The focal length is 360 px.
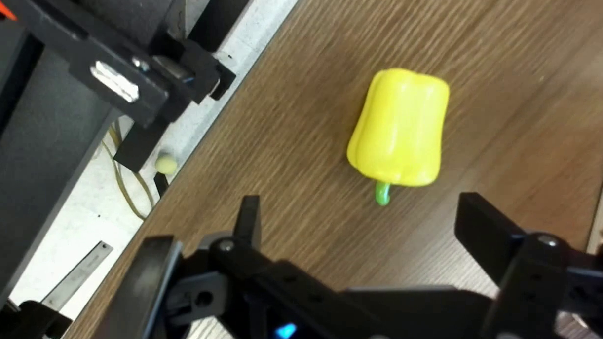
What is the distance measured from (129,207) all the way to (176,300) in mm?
1020

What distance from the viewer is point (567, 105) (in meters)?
0.224

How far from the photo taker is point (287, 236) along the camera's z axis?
24.7 cm

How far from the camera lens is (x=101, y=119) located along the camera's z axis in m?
0.207

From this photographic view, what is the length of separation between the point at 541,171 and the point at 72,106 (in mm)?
291

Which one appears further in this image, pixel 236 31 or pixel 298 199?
pixel 236 31

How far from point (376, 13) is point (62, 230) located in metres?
1.124

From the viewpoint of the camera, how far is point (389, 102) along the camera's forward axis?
0.193 meters

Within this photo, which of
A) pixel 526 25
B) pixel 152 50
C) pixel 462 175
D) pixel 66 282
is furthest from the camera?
pixel 66 282

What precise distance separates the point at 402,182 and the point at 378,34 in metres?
0.086

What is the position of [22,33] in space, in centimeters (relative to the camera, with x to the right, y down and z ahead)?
(-14.1, -6.9, 18.2)

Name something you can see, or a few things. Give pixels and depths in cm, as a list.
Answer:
- pepper [400, 130]: 19.3 cm

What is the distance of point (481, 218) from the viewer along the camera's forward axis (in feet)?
0.461

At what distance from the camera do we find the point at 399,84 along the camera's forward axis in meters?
0.192

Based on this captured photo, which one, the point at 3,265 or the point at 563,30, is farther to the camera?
the point at 3,265

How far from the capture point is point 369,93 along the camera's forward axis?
8.23 inches

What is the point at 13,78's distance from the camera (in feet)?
0.630

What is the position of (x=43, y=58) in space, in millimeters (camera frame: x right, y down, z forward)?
(-139, -60, 194)
